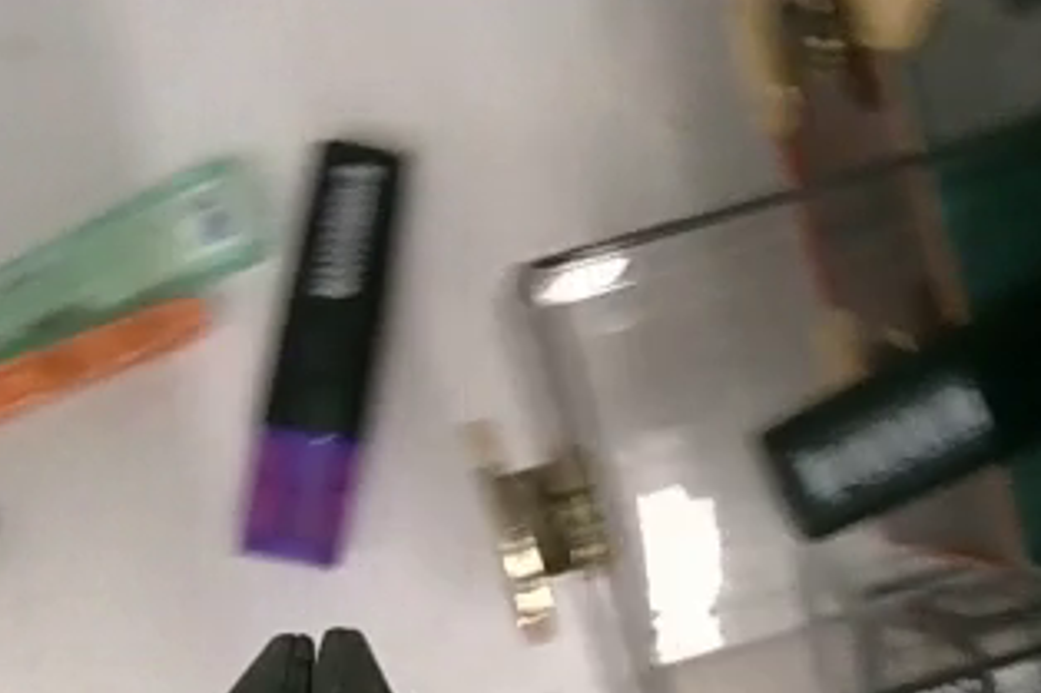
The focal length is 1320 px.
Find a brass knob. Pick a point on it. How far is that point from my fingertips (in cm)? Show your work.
Where the fingertips would meet: pixel (318, 663), depth ≈ 14.9 cm
Brass knob: pixel (545, 518), depth ≈ 21.8 cm
Ahead = object depth - fingertip depth = 21.8 - 14.9 = 6.9 cm
Right of the fingertips ≈ 3.5 cm
Down from the fingertips ≈ -1.5 cm
Straight-line distance = sqrt(ahead^2 + right^2 + down^2) = sqrt(6.9^2 + 3.5^2 + (-1.5)^2) = 7.9 cm
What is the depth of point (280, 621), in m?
0.337
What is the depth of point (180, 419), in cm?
33.5
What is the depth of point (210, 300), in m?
0.333
